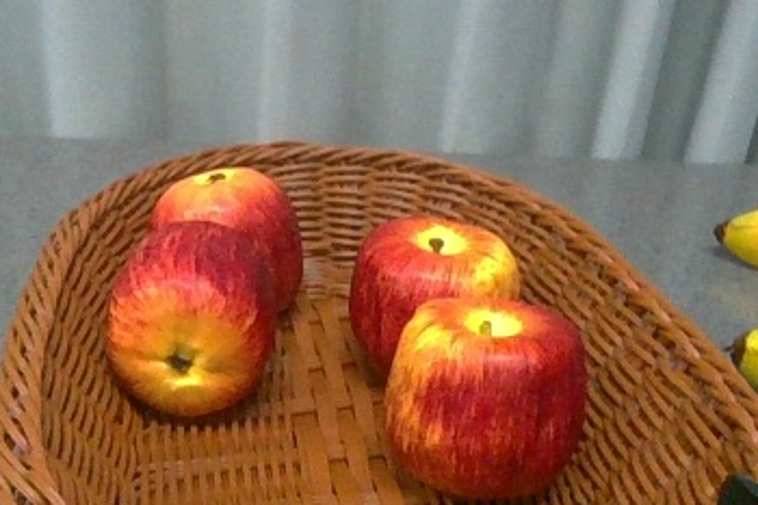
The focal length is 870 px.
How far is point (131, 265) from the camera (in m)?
0.323
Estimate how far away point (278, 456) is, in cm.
32.5
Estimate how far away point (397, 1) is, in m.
0.644
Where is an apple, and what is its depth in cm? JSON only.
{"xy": [490, 373], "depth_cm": 27.1}
